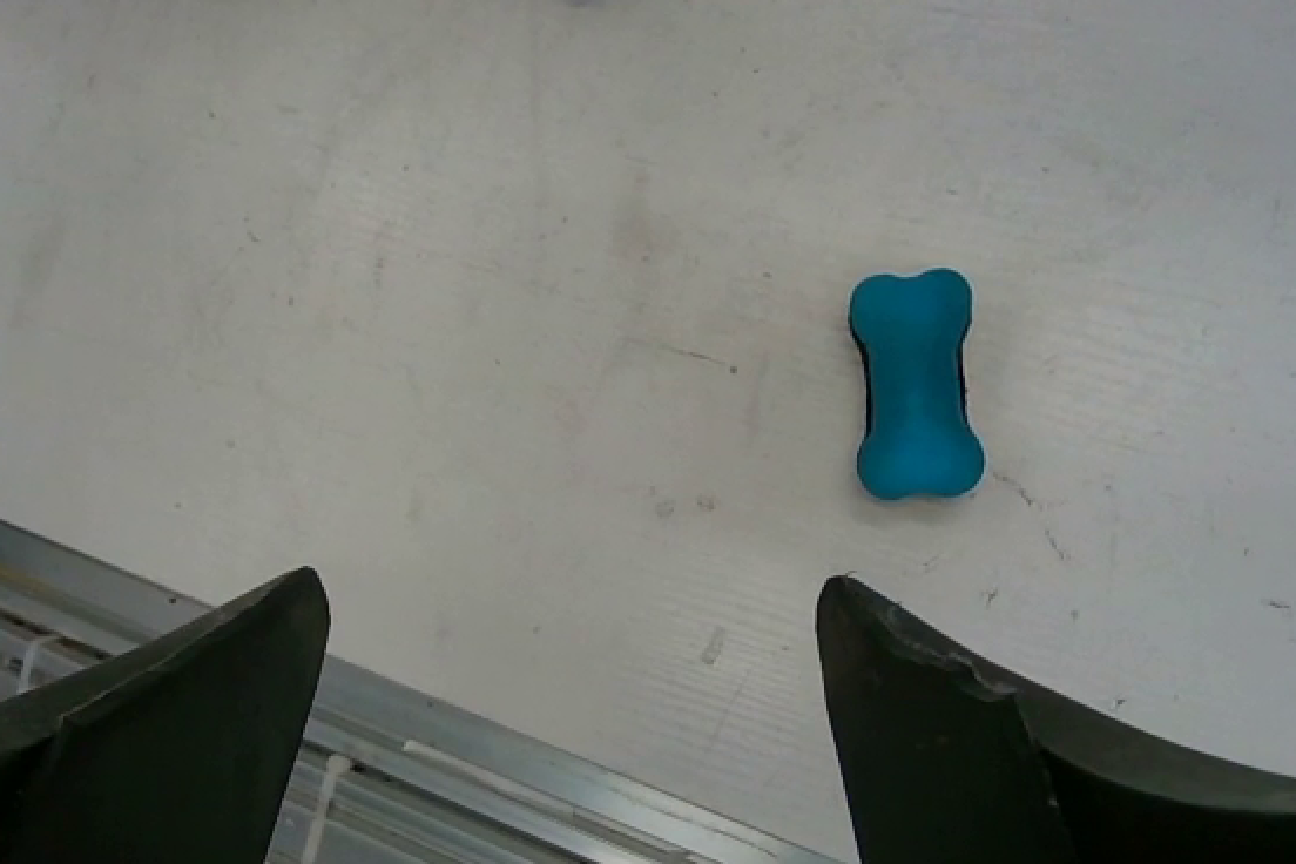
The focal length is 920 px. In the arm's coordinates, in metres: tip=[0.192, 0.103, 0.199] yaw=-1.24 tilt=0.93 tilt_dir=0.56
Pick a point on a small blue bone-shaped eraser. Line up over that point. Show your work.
Small blue bone-shaped eraser: pixel (907, 322)
Where the gripper would land: (744, 541)
Gap right in the picture ≈ 0.055 m
Gap up in the picture ≈ 0.071 m
Picture right, in the arm's axes = (cos(yaw), sin(yaw)) = (cos(-1.24), sin(-1.24)) = (0.325, -0.946)
Picture up, in the arm's axes = (-sin(yaw), cos(yaw)) = (0.946, 0.325)
Move = gap right × picture right + gap up × picture up = 0.055 × (0.325, -0.946) + 0.071 × (0.946, 0.325) = (0.085, -0.029) m
New position = tip + move = (0.192, 0.103) + (0.085, -0.029) = (0.277, 0.074) m
Length of the move = √(0.085² + (-0.029)²) = 0.090 m
Lined up before the move (within 0.02 m)? 0.090 ≥ 0.02, so no
